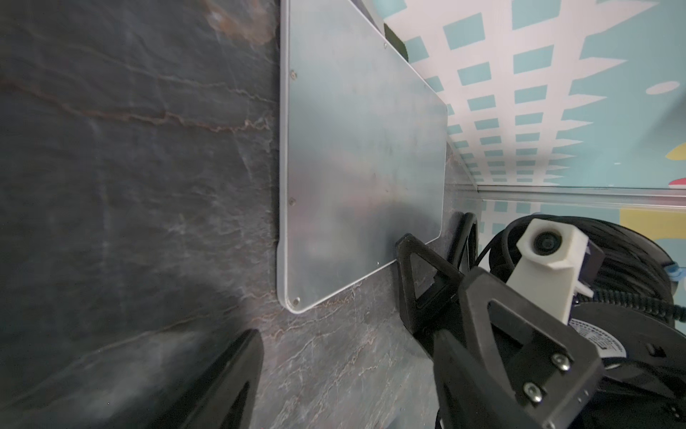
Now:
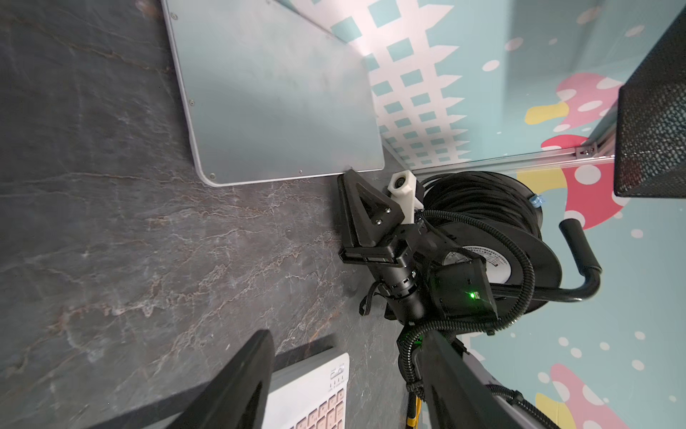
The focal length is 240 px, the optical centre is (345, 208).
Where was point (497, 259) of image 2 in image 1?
[608, 343]
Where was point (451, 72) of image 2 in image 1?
[593, 92]
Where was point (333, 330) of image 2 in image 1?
[397, 413]
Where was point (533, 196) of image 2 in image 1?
[671, 265]
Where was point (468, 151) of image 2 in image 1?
[560, 176]
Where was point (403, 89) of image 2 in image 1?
[511, 106]
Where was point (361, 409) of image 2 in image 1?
out of view
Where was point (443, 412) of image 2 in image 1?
on the gripper
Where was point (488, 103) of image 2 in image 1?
[624, 131]
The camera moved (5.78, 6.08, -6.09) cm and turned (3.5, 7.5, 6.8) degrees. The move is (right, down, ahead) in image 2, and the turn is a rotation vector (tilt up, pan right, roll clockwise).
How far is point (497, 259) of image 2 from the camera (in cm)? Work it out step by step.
Match in image 1: (608, 343)
Lens distortion: small, but non-square pixels can throw off triangulation
Depth by eye ≈ 39.5 cm
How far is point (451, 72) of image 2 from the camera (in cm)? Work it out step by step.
Match in image 1: (593, 92)
Lens distortion: small, but non-square pixels can throw off triangulation
Depth by eye ≈ 36.1 cm
